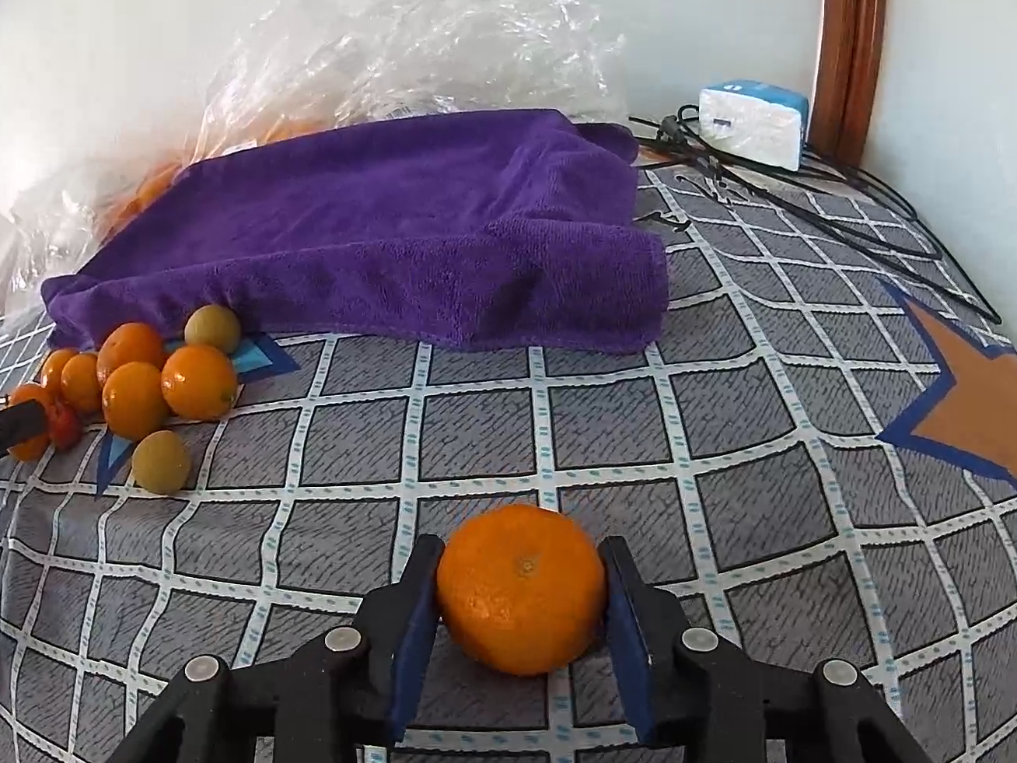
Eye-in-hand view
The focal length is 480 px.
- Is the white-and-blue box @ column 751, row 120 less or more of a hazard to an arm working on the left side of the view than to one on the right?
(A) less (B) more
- A
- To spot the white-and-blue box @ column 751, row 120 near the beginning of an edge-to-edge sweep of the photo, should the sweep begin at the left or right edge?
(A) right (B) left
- A
